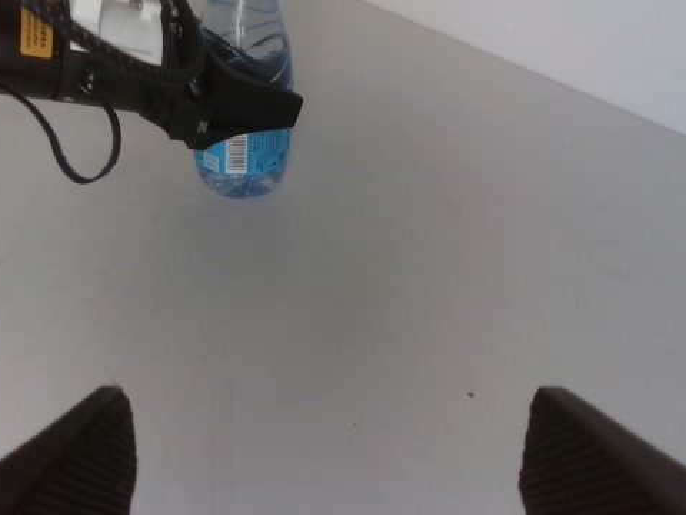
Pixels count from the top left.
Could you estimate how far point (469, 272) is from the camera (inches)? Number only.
17
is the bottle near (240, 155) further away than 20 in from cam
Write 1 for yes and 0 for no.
0
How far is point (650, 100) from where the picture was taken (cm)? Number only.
57
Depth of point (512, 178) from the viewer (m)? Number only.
0.50
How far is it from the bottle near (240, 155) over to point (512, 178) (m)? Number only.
0.21
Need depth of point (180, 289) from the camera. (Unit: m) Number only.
0.40
